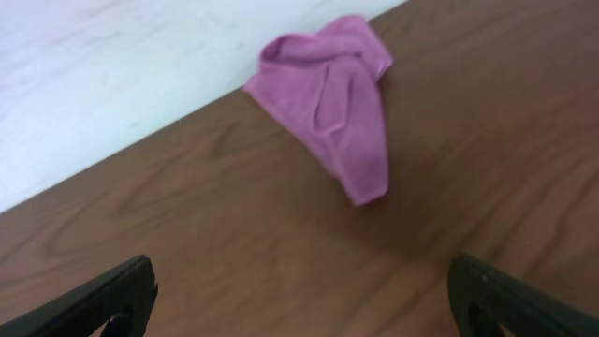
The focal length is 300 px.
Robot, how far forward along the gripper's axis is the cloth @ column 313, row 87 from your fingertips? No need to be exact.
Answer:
11 in
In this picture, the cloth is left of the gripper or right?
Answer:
Right
